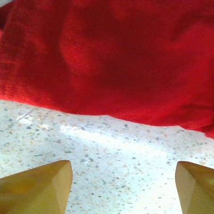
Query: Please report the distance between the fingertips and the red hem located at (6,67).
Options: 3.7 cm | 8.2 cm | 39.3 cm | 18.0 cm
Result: 8.2 cm
